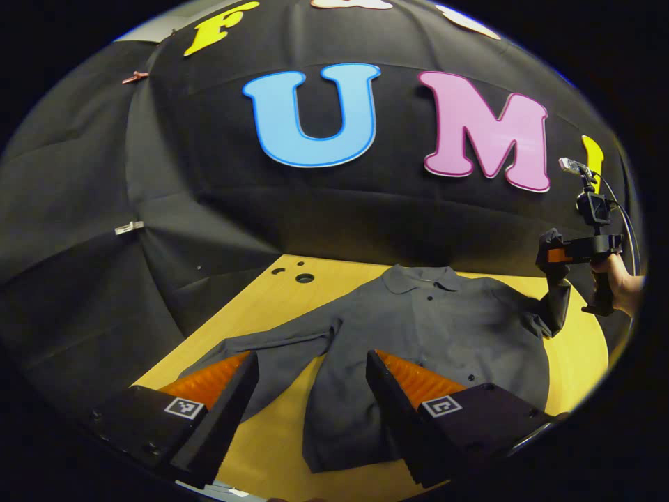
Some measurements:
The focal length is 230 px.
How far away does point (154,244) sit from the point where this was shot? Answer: Close to 57.8cm.
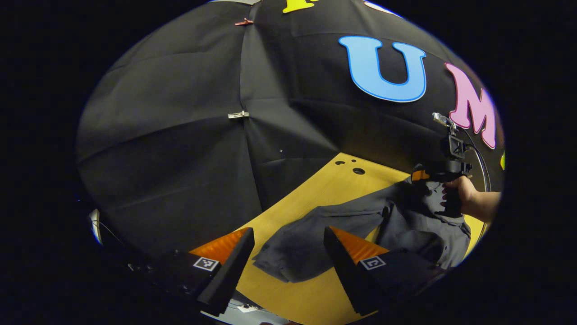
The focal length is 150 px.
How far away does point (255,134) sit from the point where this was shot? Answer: Close to 68.7cm.
